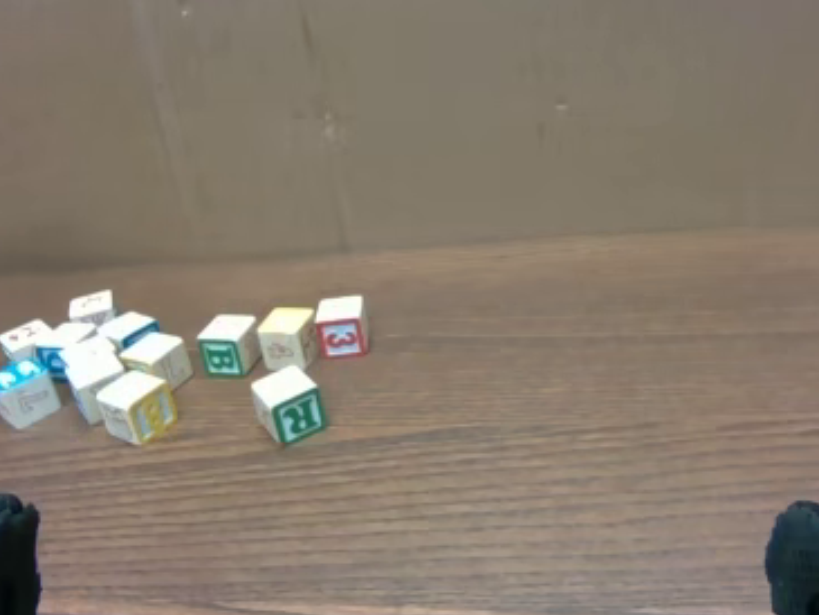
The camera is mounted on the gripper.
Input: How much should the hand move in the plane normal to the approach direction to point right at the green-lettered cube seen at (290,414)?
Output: 7.5 centimeters to the left / 17.2 centimeters down
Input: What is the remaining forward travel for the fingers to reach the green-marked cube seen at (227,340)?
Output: 34.0 centimeters
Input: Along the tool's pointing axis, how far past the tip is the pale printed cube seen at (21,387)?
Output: 30.8 centimeters
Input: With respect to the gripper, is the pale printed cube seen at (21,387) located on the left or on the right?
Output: Left
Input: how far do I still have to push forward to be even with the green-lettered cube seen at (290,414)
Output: 26.4 centimeters
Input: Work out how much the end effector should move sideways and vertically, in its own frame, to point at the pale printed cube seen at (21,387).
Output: 25.4 centimeters to the left / 18.5 centimeters down
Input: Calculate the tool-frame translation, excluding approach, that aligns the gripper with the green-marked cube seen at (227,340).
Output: 12.9 centimeters to the left / 16.9 centimeters down
